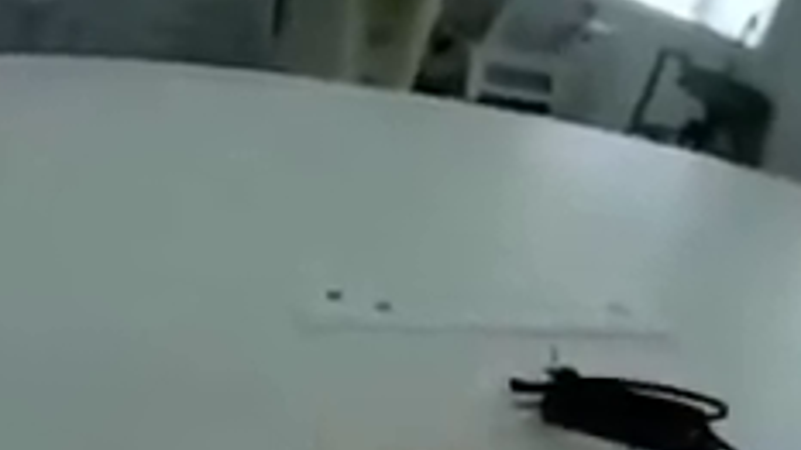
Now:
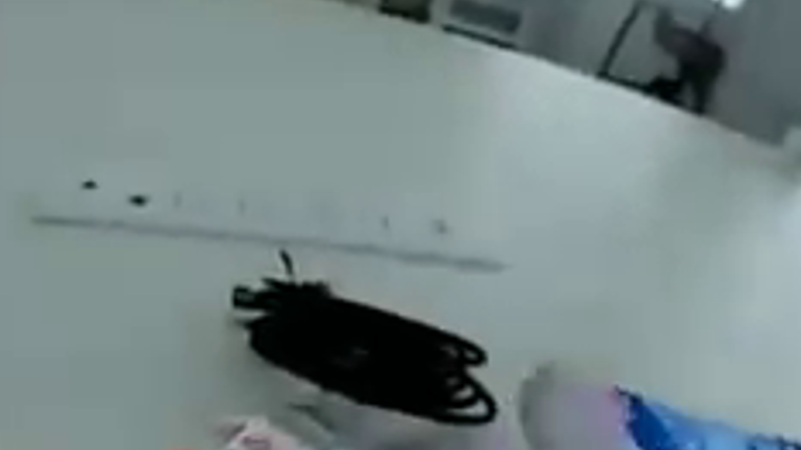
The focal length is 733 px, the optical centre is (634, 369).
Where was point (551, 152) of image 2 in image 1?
[667, 227]
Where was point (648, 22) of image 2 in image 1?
[673, 69]
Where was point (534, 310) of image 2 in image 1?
[713, 370]
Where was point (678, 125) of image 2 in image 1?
[747, 182]
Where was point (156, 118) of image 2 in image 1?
[353, 228]
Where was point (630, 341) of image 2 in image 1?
[785, 387]
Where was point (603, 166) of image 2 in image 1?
[708, 234]
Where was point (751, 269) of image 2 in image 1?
out of view
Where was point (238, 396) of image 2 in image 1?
out of view
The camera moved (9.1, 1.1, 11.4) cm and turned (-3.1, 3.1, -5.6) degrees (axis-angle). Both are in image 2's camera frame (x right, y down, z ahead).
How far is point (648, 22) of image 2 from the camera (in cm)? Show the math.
Match in image 1: (673, 69)
Lens distortion: too large to triangulate
Depth by eye: about 295.1 cm
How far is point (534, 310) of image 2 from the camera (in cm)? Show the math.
Match in image 1: (713, 370)
Lens distortion: small
Without the rotation = (713, 370) rotated by (3.1, -3.1, 5.6) degrees = (675, 336)
Shift in x = 675 - 534 = 141 px
Pixels from centre = 675 - 634 = 41 px
Depth = (focal length * move right - pixels from centre * move ahead) / shift = (733 * 9.1 - 41 * 11.4) / 141 = (6670.3 - 467.4) / 141 = 6202.9 / 141 = 44.0 cm
